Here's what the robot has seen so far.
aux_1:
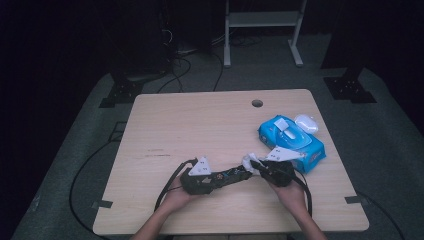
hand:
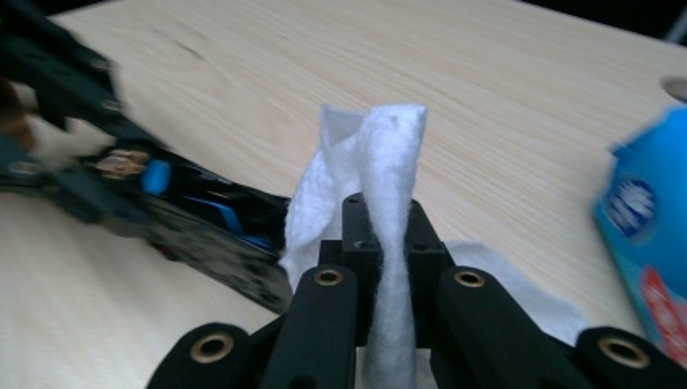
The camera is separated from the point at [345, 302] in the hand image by 6.2 cm.
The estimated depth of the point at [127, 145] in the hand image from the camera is 15.2 cm.
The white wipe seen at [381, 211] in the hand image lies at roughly 8.6 cm from the camera.
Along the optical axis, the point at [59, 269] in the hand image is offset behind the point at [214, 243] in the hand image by 4.5 cm.
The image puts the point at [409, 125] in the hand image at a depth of 9.5 cm.
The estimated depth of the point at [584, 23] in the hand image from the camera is 37.8 cm.
